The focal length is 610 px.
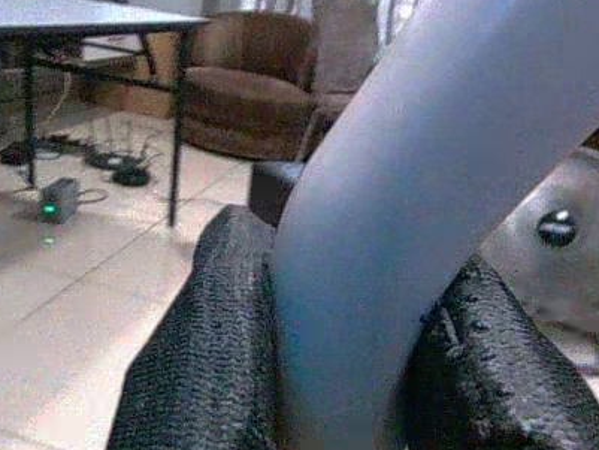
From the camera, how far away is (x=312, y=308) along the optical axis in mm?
71

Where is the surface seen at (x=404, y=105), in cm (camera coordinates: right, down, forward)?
(1.2, -1.3, 6.6)

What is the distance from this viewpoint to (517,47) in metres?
0.062

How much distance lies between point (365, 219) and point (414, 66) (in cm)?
1.8

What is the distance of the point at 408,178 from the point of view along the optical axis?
0.066 m

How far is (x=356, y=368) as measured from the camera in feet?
0.236

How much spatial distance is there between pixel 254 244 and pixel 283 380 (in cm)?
1.8

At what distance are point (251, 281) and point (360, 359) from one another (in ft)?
0.052

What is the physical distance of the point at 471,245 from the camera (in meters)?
0.070

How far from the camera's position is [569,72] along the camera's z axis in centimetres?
6.3

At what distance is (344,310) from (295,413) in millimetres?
15

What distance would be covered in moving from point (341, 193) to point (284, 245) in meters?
0.011

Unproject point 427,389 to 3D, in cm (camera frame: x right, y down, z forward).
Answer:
(1.5, 1.9, 7.0)

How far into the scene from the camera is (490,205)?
0.068 meters

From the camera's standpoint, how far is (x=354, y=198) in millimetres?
68

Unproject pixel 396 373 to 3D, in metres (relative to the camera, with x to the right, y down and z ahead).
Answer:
(0.012, 0.018, 0.073)

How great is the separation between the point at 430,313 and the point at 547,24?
34 mm

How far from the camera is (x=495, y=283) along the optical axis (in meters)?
0.075
